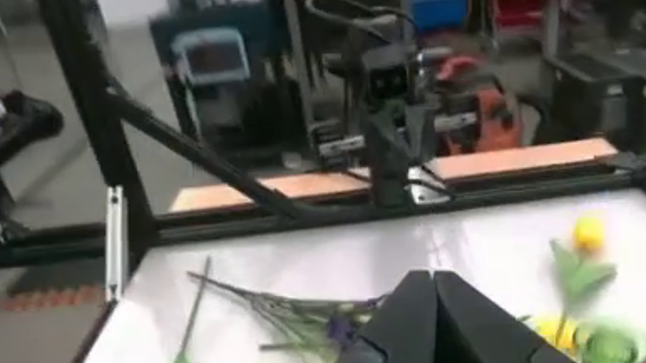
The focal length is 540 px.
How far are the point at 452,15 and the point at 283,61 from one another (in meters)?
1.44

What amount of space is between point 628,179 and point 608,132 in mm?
1605

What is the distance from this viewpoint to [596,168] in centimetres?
77.0

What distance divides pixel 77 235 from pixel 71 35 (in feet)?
1.02

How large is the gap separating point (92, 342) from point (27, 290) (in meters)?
1.93

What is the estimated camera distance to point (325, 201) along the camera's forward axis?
0.82 metres

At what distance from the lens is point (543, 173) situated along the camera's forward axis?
787 mm

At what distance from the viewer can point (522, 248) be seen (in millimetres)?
653

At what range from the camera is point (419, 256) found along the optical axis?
67.6cm

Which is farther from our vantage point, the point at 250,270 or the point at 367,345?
the point at 250,270

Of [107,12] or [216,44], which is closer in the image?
[216,44]

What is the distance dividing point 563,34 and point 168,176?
2.46 metres

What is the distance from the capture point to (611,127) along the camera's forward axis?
6.969 ft

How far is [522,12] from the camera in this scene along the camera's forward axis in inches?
148.72

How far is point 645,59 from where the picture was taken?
2.20 m

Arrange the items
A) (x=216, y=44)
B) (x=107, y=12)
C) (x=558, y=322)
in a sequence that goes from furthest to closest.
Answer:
(x=107, y=12)
(x=216, y=44)
(x=558, y=322)

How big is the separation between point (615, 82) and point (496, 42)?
178.6cm

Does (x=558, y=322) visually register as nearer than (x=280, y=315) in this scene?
Yes

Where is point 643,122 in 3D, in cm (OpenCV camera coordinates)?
(131.8, -24.2, 209.6)

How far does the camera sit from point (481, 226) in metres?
0.71

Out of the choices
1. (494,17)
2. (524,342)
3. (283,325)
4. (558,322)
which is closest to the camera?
(524,342)

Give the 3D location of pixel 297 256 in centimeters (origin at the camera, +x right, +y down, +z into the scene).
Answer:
(-3.2, 10.0, 72.1)

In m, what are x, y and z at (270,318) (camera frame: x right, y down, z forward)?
(-0.057, 0.154, 0.614)
